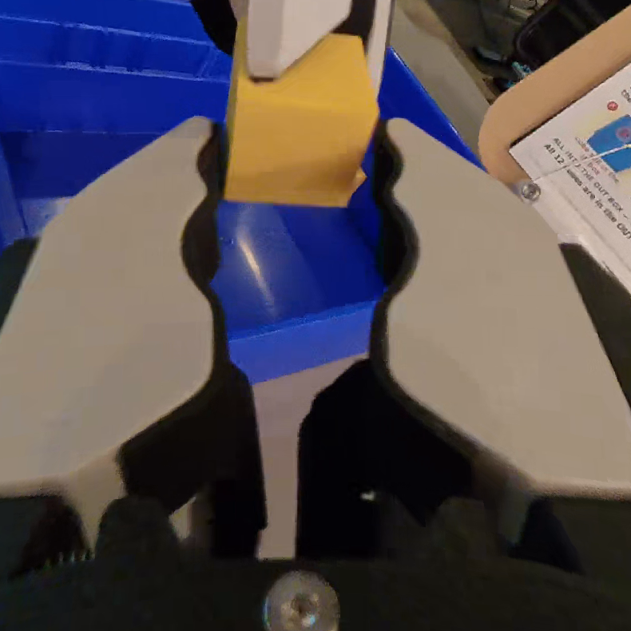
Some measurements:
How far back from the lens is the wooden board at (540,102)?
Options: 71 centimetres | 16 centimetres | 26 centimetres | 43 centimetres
43 centimetres
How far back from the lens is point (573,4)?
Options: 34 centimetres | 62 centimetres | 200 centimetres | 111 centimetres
200 centimetres
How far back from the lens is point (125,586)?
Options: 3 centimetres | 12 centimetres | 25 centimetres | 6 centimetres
6 centimetres
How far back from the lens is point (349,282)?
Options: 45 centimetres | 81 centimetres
45 centimetres
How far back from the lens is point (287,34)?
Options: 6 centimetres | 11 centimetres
11 centimetres
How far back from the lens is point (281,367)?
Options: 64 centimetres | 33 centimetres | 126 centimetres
33 centimetres
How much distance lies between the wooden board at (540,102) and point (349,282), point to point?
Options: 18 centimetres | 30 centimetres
18 centimetres
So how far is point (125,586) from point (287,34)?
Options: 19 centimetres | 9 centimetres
9 centimetres
